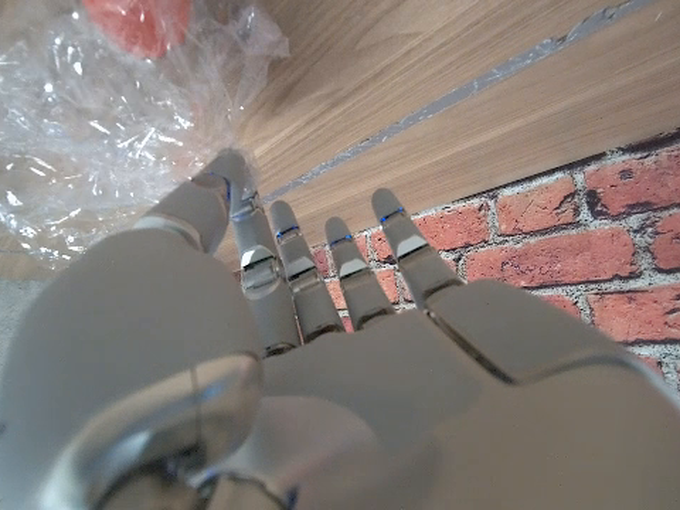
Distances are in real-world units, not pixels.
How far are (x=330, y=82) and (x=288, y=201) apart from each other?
0.20 metres

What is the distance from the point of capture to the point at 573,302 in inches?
17.57

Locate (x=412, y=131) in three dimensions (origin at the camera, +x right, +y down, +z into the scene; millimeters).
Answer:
(63, -104, 305)

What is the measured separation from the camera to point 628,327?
420 mm

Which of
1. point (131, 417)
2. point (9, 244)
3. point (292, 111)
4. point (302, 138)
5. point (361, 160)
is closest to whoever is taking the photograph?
point (131, 417)

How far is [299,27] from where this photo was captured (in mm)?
176

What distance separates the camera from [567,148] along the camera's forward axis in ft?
1.32

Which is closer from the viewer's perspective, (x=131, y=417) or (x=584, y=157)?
(x=131, y=417)

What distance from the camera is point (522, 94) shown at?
28.5cm

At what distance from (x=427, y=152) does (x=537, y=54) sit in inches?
4.68

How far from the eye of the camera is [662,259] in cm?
41.0

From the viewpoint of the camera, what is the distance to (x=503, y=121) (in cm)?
32.0

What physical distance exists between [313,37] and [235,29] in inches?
1.76

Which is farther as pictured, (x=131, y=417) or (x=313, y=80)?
(x=313, y=80)

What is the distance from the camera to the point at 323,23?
0.18m

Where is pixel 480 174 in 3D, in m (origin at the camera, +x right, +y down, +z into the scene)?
(0.175, -0.093, 0.440)

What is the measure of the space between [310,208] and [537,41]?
285mm

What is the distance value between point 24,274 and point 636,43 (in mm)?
875

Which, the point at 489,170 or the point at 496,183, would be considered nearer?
the point at 489,170

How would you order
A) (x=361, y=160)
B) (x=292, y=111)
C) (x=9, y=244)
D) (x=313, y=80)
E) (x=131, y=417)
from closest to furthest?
(x=131, y=417), (x=313, y=80), (x=292, y=111), (x=361, y=160), (x=9, y=244)

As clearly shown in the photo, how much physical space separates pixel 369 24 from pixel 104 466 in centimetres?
21.4

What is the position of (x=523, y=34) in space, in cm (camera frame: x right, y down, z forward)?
(11.1, -12.6, 22.1)

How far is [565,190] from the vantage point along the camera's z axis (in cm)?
45.8
